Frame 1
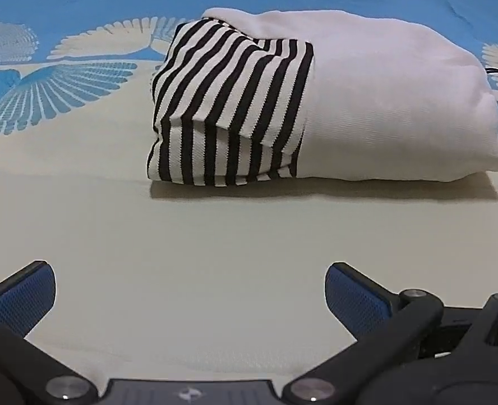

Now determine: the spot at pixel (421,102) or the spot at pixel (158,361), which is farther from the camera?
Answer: The spot at pixel (421,102).
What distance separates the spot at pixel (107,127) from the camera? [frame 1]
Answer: Approx. 0.382 m.
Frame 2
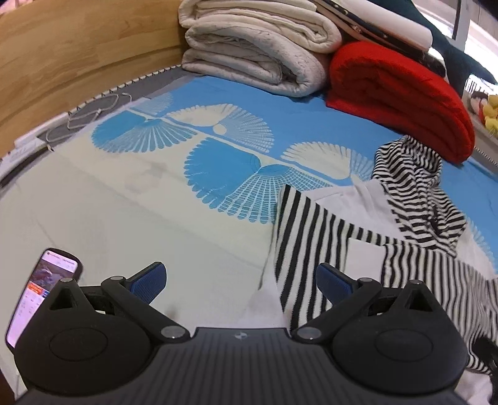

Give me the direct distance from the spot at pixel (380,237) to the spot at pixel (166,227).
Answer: Approx. 0.305 m.
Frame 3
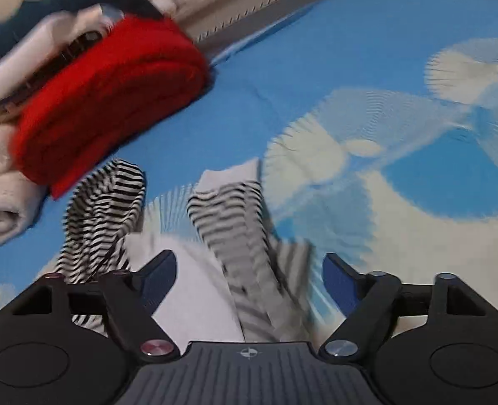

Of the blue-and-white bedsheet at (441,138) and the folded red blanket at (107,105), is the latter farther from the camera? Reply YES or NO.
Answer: YES.
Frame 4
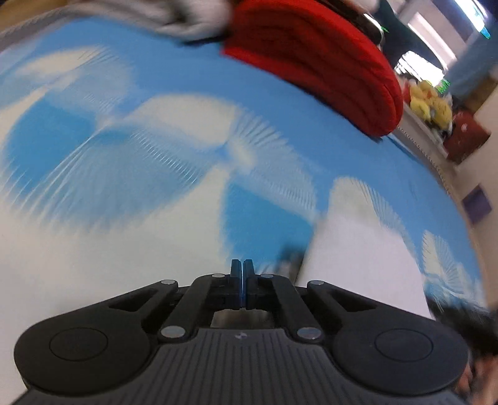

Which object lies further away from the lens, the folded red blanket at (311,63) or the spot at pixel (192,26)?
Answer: The folded red blanket at (311,63).
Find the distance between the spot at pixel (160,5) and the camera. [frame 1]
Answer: Approx. 0.629 m.
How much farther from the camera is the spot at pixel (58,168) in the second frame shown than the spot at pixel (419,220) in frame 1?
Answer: 0.055 m.
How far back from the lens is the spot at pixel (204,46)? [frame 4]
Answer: Approx. 0.505 m.
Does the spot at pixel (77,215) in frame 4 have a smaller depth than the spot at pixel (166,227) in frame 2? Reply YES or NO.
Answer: YES.
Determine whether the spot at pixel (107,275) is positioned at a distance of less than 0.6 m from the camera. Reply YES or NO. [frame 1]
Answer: YES.
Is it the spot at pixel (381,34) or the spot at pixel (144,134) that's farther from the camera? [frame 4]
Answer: The spot at pixel (381,34).
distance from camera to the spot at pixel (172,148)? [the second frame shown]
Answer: Approx. 0.430 m.
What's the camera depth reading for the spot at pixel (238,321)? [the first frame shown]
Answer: Approx. 0.246 m.
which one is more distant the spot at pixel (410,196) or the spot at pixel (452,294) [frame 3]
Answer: The spot at pixel (410,196).
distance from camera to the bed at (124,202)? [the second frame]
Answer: Approx. 0.324 m.
